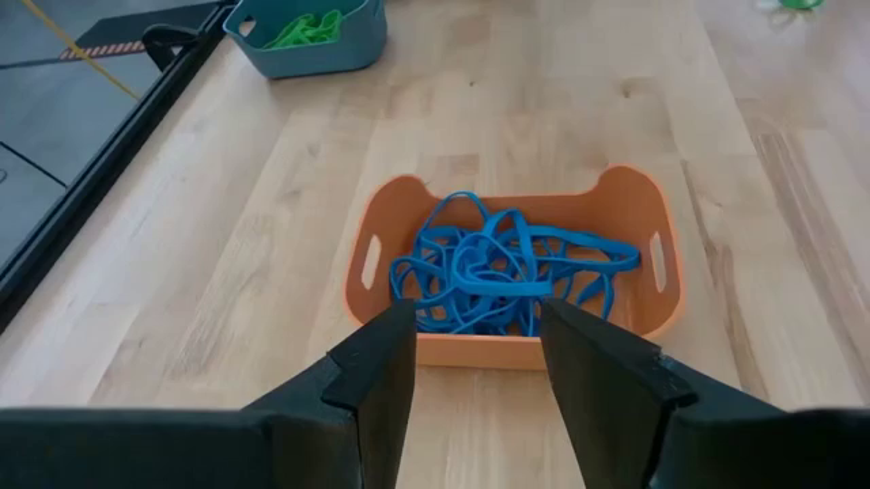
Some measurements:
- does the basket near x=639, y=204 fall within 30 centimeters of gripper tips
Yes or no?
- Yes.
